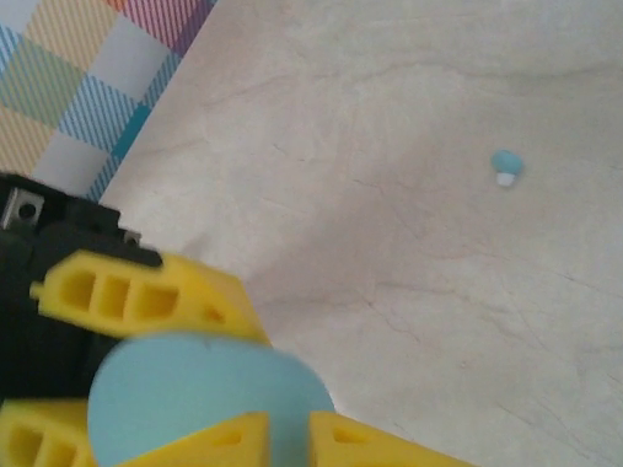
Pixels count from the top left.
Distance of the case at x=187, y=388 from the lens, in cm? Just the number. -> 10.6
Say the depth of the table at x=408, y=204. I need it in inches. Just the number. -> 16.3
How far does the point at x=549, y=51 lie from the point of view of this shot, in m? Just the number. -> 0.383
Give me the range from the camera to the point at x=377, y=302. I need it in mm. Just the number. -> 404
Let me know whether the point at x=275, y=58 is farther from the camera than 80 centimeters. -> no
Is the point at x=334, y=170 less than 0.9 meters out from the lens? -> yes
